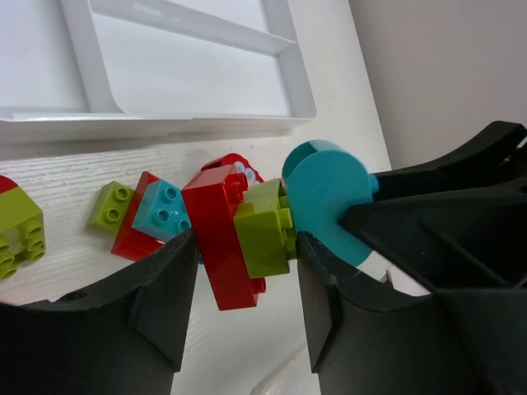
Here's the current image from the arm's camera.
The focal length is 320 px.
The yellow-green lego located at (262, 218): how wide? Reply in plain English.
Maybe 2.4 centimetres.

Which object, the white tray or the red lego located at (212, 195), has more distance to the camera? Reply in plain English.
It would be the white tray.

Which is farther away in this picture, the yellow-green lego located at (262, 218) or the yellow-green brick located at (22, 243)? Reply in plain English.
The yellow-green brick is the farther one.

